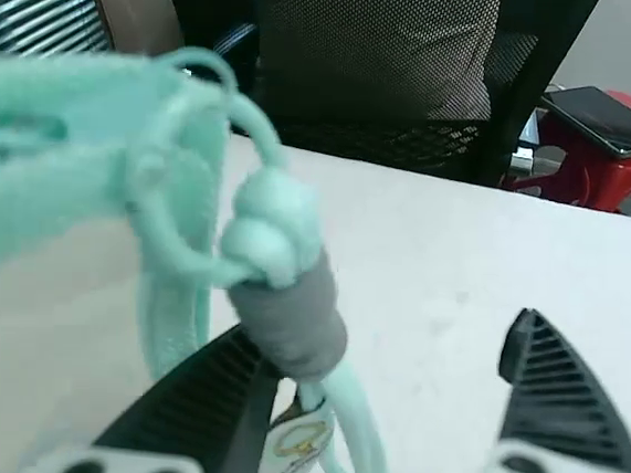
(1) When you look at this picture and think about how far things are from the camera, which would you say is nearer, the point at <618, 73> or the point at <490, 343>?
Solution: point at <490, 343>
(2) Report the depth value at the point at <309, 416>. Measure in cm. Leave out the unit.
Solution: 12.5
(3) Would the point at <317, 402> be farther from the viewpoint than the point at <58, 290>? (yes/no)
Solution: No
